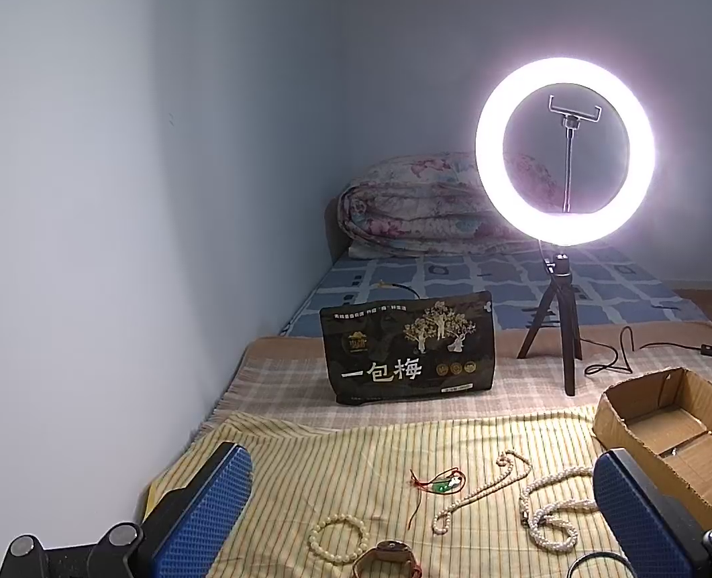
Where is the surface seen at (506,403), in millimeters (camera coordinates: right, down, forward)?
(209, 159, 536)

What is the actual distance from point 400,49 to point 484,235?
0.878 m

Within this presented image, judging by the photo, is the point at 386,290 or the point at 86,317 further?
the point at 386,290

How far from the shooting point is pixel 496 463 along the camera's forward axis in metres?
0.428

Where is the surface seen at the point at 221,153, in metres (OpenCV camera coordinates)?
(-0.239, -0.236, 0.669)

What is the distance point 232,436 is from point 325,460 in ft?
0.466

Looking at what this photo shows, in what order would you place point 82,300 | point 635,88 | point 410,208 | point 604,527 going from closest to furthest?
point 604,527, point 82,300, point 410,208, point 635,88

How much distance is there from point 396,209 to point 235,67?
2.399ft

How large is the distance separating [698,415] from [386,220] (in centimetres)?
105.6

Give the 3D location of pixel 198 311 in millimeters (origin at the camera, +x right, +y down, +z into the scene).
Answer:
(-243, 30, 605)

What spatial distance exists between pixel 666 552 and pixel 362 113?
1.742m

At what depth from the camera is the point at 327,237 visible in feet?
4.340

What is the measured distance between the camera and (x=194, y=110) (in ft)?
1.879

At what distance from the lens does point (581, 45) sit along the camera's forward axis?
1380mm

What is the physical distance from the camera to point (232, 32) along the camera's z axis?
0.655 meters

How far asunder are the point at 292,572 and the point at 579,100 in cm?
62.8

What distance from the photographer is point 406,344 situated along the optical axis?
56.2cm

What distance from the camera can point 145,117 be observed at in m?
0.460

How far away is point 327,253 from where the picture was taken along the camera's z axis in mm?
1336

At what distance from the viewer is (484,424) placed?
493 millimetres

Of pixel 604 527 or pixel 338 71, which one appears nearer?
pixel 604 527

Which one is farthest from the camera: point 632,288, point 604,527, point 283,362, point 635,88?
point 635,88
